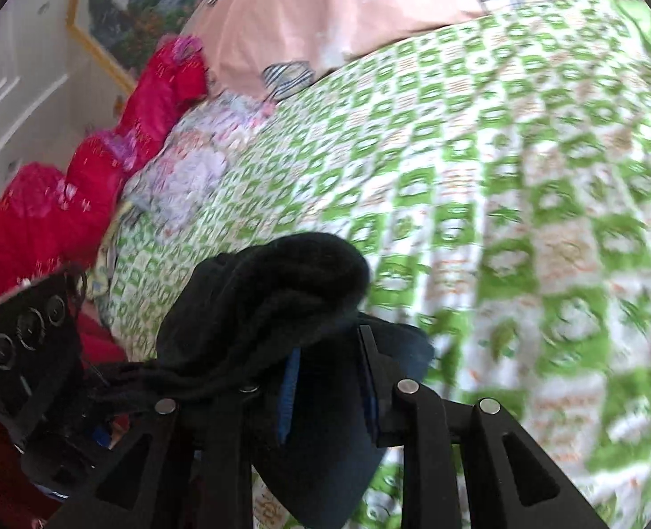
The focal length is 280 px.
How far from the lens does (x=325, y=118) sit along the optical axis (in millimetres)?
424

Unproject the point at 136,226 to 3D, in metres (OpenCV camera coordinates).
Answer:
(-0.528, -0.105, 0.632)

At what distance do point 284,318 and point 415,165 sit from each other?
21.3cm

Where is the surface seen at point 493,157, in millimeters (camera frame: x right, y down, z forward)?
(150, -95, 199)

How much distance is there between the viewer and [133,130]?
0.579 m

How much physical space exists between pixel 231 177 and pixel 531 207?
1.821 feet

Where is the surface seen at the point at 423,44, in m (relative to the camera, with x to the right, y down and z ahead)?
(0.165, -0.367, 0.328)

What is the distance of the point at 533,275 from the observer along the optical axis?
12.1cm

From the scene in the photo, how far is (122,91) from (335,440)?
196.4 cm

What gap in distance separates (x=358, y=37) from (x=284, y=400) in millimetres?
573

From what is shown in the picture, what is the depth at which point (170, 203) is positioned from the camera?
1.966 ft

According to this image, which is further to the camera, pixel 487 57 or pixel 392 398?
pixel 487 57

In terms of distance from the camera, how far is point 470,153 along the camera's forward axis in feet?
0.707

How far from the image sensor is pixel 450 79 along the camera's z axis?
28.8cm

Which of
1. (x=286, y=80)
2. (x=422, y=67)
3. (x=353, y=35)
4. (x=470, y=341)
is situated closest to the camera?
(x=470, y=341)

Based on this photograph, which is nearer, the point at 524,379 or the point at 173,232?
the point at 524,379

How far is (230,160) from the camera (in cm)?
61.8

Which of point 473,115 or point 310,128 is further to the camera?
point 310,128

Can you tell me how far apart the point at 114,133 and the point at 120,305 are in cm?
50.5

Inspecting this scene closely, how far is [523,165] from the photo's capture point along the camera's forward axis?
0.171m

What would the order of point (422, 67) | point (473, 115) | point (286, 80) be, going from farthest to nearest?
point (286, 80), point (422, 67), point (473, 115)

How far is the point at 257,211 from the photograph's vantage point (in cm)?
39.7
